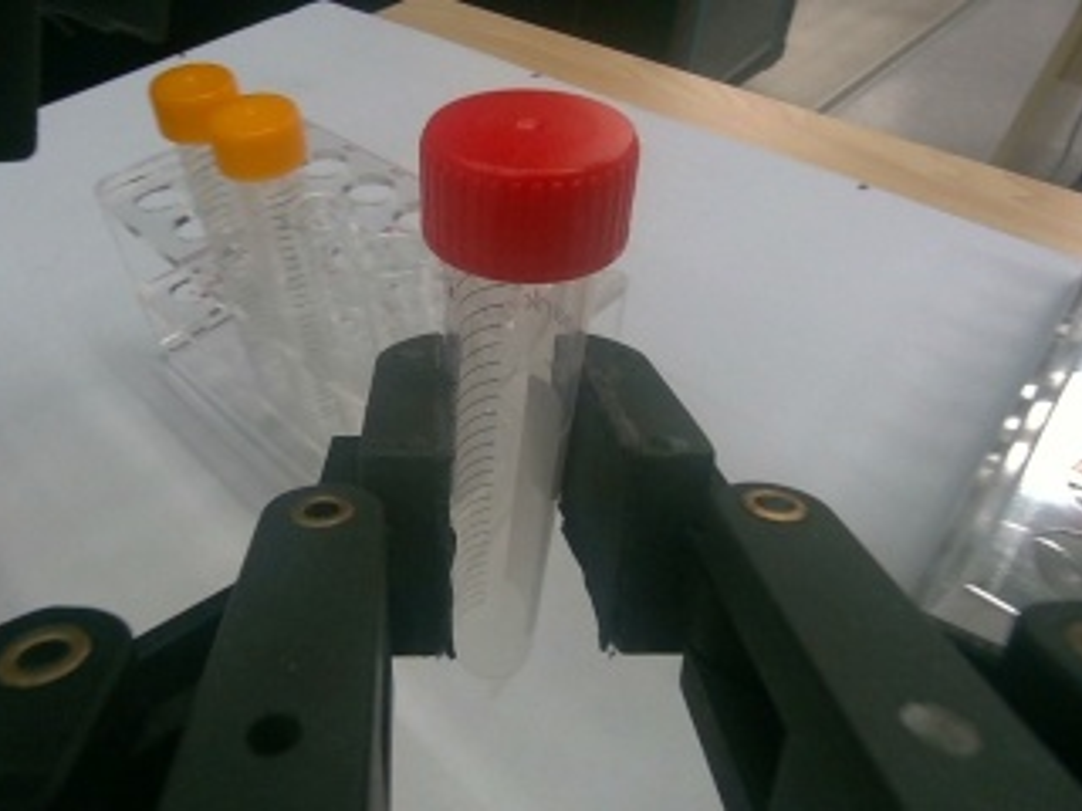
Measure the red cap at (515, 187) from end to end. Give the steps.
Physical size ~ 1.9 cm
Endpoints: (424, 187), (633, 187)
Size in pixels = 633 - 424 = 209 px
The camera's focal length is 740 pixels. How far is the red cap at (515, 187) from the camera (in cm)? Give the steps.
Depth = focal length * physical size / size in pixels = 740 * 1.9 / 209 = 6.7 cm
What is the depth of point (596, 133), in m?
0.065
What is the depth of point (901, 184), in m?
0.391
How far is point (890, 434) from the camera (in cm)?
25.0
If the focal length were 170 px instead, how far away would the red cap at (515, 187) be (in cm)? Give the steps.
Depth = focal length * physical size / size in pixels = 170 * 1.9 / 209 = 1.5 cm
